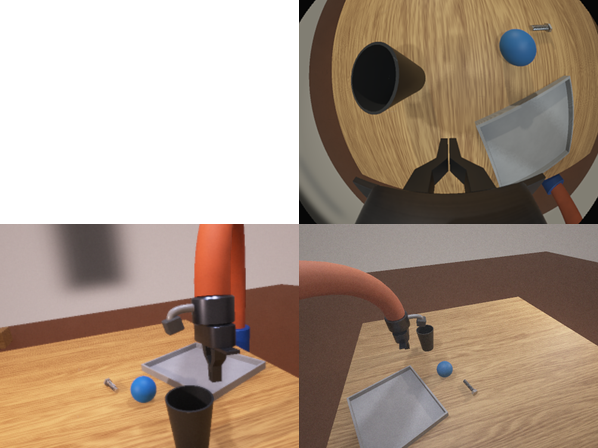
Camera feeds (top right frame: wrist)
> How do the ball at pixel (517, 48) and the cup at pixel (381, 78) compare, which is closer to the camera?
the ball
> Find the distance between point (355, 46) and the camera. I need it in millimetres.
161mm
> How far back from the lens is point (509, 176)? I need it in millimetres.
201mm
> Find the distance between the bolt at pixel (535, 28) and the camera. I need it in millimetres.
105mm
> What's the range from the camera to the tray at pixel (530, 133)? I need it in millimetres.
167mm
